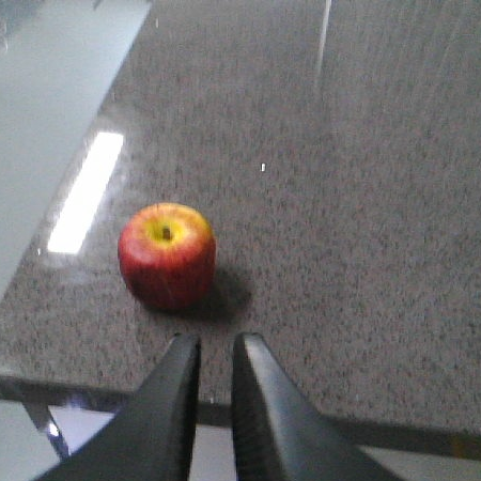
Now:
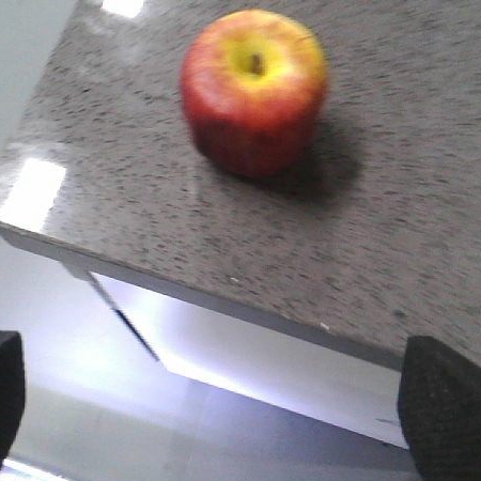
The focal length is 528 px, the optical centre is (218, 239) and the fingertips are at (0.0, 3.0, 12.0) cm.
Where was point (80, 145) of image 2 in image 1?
[47, 311]
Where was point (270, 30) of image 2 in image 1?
[172, 213]
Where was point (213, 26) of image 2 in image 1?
[136, 215]
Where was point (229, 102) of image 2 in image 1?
[150, 256]
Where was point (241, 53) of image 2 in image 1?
[155, 228]
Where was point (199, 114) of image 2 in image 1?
[131, 267]
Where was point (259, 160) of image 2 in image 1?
[175, 293]
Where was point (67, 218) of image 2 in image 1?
[39, 362]
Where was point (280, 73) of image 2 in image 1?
[181, 236]
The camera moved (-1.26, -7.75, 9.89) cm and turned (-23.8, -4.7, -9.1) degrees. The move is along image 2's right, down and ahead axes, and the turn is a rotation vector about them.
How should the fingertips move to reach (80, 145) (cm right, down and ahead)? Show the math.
Match in image 1: (47, 311)
Lens distortion: small
Corrected for the turn = (47, 311) rotated by (23.8, 4.7, 9.1) degrees = (97, 63)
Parallax in y = 63 - 145 = -82 px
Pixels from centre = 63 - 239 = -176 px
Depth = (focal length * move down - pixels from centre * move ahead) / parallax = (528 * (-7.75) - (-176) * 9.89) / (-82) = (-4092 - (-1740.64)) / (-82) = -2351.36 / (-82) = 28.7 cm
Right of the camera = (x - centre x) * depth / focal length = (80 - 218) * 28.7 / 528 = -7.5 cm
Down from the camera = (y - centre y) * depth / focal length = (145 - 239) * 28.7 / 528 = -5.1 cm
From the fingertips = (right, down, depth) - fingertips = (-7.5, -5.1, 28.7) - (0.0, 3.0, 12.0) = (-7.5, -8.1, 16.7) cm
If I closed now, would that point be between the fingertips? no
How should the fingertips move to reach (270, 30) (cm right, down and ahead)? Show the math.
Match in image 1: (172, 213)
Lens distortion: small
Corrected for the turn = (172, 213) rotated by (23.8, 4.7, 9.1) degrees = (237, -29)
Parallax in y = -29 - 30 = -59 px
Pixels from centre = -29 - 239 = -268 px
Depth = (focal length * move down - pixels from centre * move ahead) / parallax = (528 * (-7.75) - (-268) * 9.89) / (-59) = (-4092 - (-2650.52)) / (-59) = -1441.48 / (-59) = 24.4 cm
Right of the camera = (x - centre x) * depth / focal length = (270 - 218) * 24.4 / 528 = 2.4 cm
Down from the camera = (y - centre y) * depth / focal length = (30 - 239) * 24.4 / 528 = -9.7 cm
From the fingertips = (right, down, depth) - fingertips = (2.4, -9.7, 24.4) - (0.0, 3.0, 12.0) = (2.4, -12.7, 12.4) cm
If I closed now, would that point be between the fingertips? no
